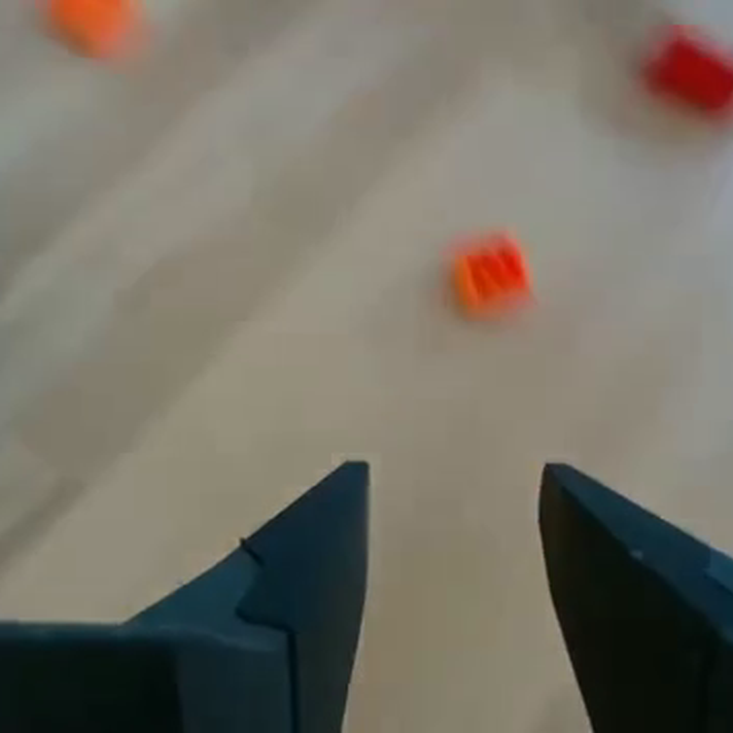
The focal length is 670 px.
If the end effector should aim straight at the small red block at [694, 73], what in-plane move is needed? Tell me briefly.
About 0.173 m right and 0.087 m up.
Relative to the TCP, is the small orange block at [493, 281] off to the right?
Yes
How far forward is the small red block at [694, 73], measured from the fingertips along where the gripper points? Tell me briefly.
0.337 m ahead.
